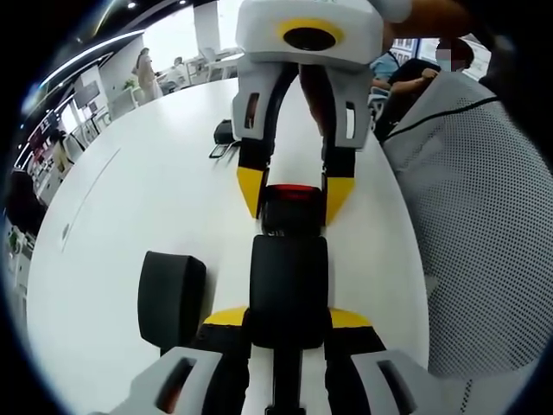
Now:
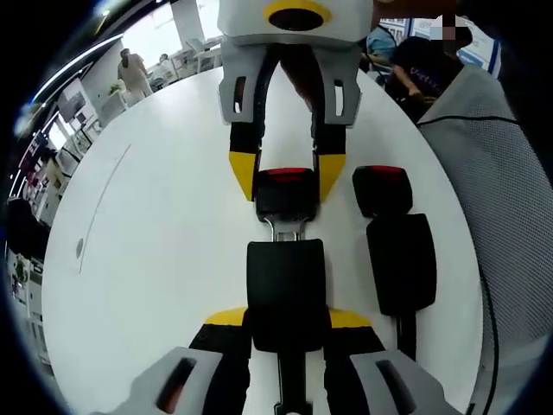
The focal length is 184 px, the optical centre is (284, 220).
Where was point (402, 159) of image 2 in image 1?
hidden
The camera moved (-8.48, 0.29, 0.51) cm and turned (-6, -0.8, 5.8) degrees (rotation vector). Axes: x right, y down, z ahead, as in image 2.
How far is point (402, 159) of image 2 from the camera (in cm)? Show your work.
Match in image 1: hidden, so can't triangulate
Depth by eye ≈ 18.7 cm
